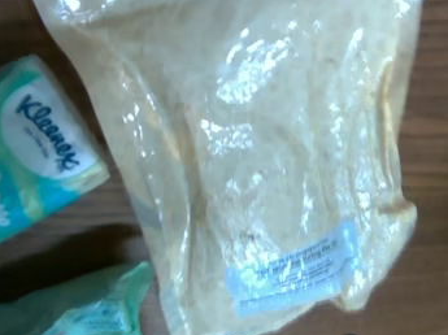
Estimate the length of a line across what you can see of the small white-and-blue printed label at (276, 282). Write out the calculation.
Real size ≈ 6.7 cm
Endpoints: (234, 300), (353, 251)
Size in pixels = √((353 − 234)² + (300 − 251)²) = 129 px
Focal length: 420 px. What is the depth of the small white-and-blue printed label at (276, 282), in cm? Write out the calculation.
Depth = focal length × real size / size in pixels = 420 × 6.7 / 129 = 21.8 cm
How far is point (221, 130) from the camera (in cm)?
17.5
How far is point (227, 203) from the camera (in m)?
0.19
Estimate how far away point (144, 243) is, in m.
0.21
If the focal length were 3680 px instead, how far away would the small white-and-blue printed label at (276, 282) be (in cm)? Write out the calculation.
Depth = focal length × real size / size in pixels = 3680 × 6.7 / 129 = 191.1 cm
